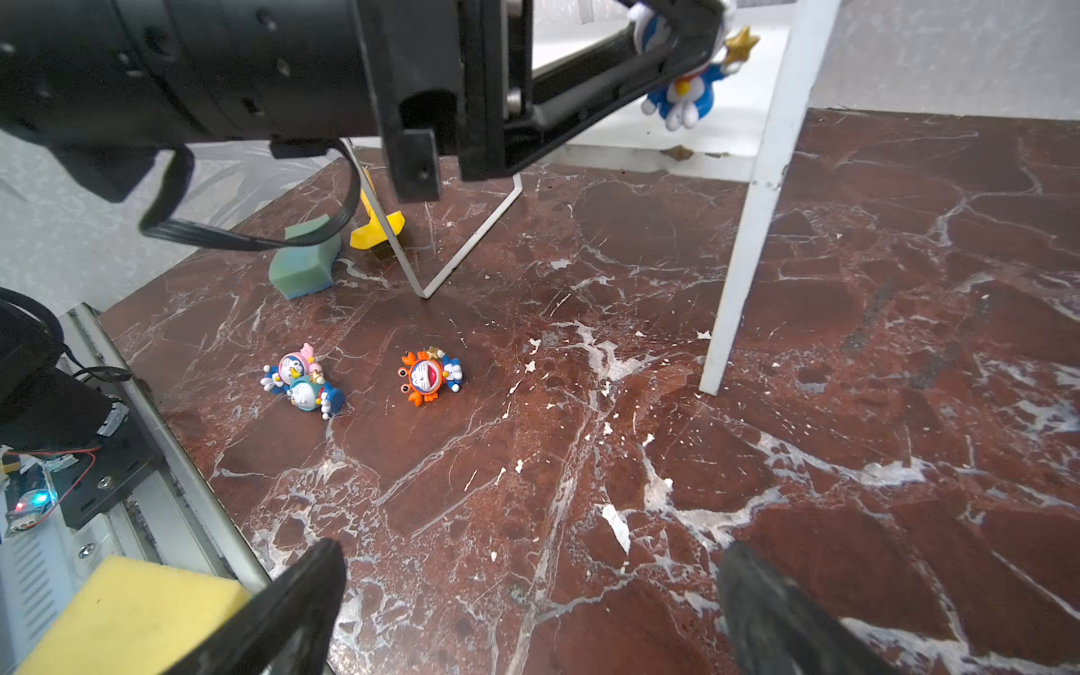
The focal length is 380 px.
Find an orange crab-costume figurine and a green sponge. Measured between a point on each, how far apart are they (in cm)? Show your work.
Orange crab-costume figurine: pixel (433, 371), depth ≈ 31.0 cm
Green sponge: pixel (298, 265), depth ≈ 43.7 cm
Gap across the image ≈ 21.3 cm
Depth gap = 43.7 − 31.0 = 12.7 cm
Straight-line distance = √(gap across the image² + depth gap²) = √(21.3² + 12.7²) = 24.8 cm
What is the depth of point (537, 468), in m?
0.266
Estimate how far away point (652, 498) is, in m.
0.239
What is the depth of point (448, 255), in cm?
44.6
